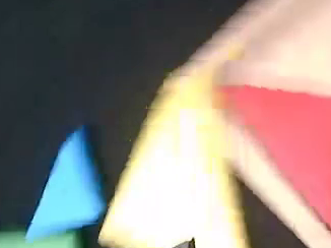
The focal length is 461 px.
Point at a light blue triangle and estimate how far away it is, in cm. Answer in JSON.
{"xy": [71, 185], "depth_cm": 17.8}
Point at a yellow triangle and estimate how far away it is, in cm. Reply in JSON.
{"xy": [179, 201], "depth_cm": 18.0}
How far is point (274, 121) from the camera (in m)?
0.166
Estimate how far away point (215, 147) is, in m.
0.172
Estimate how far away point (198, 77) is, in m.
0.164
